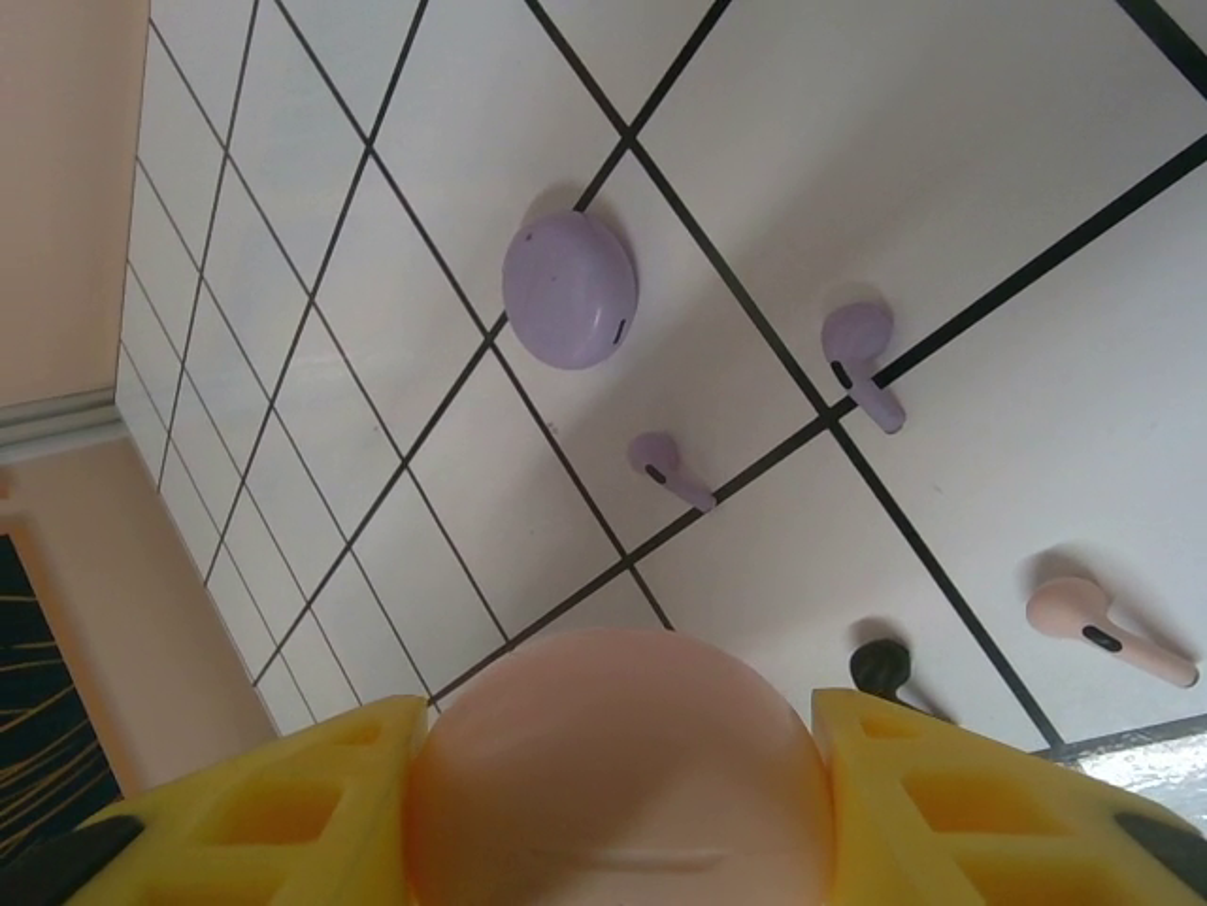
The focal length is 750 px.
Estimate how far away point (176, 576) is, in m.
0.706
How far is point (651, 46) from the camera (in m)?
0.204
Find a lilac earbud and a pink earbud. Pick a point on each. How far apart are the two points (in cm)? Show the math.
Lilac earbud: at (857, 331), depth ≈ 17.8 cm
Pink earbud: at (1066, 608), depth ≈ 16.2 cm
Difference across the image ≈ 7.5 cm
Depth difference = 17.8 - 16.2 = 1.6 cm
Straight-line distance = √(difference across the image² + depth difference²) = √(7.5² + 1.6²) = 7.7 cm
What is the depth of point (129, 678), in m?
0.655
